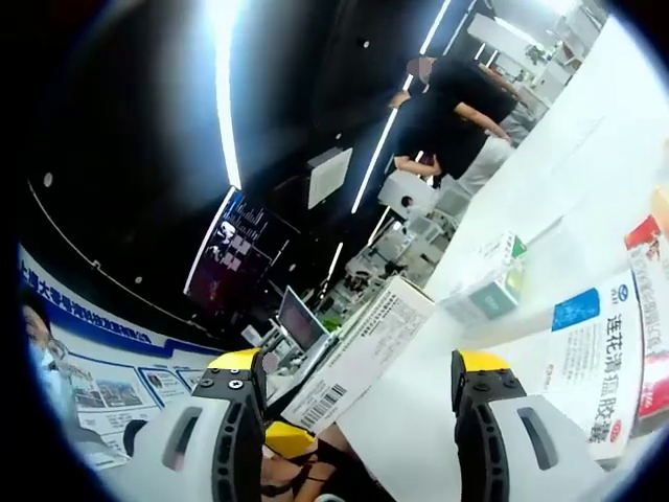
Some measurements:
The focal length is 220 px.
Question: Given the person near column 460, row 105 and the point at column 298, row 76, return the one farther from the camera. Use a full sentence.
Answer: From the camera's viewpoint, the farther of the person near column 460, row 105 and the point at column 298, row 76 is the point at column 298, row 76.

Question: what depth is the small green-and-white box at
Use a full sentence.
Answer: The camera sees the small green-and-white box at a depth of 23.5 cm.

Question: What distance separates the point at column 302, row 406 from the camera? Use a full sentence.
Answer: By my estimate, the point at column 302, row 406 is 11.4 cm from the camera.

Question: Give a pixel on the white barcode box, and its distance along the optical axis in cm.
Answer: column 361, row 350, 11.8 cm

